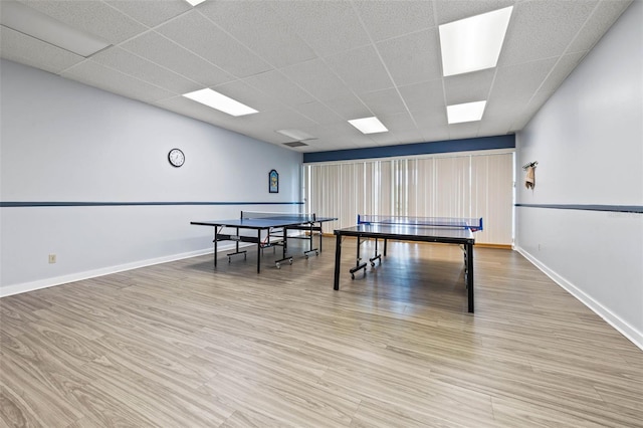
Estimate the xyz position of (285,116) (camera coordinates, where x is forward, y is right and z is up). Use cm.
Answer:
(494, -65, 180)

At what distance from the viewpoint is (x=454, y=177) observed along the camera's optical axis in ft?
21.8

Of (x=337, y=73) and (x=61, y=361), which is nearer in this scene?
(x=61, y=361)

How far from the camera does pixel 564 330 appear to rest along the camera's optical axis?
2182 mm

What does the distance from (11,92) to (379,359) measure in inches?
185

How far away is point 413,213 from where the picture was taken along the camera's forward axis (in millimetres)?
7137

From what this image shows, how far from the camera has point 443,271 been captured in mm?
4035

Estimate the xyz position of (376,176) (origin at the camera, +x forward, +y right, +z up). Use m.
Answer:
(7.62, 1.55, 1.07)

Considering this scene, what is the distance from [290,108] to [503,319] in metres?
4.06

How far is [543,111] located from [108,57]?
5.94 m

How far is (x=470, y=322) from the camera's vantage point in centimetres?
233

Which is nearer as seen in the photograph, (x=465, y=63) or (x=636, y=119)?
(x=636, y=119)

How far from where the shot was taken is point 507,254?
537cm

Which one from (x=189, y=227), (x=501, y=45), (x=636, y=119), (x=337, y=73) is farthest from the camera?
(x=189, y=227)

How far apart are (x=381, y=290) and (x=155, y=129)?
173 inches

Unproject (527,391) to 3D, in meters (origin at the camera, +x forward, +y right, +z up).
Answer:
(1.46, 1.12, -0.96)

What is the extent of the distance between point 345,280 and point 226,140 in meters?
4.17

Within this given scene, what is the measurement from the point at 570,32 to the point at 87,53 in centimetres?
479

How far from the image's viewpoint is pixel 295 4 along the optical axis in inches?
84.1

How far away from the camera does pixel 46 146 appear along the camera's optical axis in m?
3.30

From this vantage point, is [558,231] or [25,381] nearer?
[25,381]

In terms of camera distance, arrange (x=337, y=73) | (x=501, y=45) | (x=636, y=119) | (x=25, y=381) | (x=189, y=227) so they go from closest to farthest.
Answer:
1. (x=25, y=381)
2. (x=636, y=119)
3. (x=501, y=45)
4. (x=337, y=73)
5. (x=189, y=227)

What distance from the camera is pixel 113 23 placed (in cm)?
239
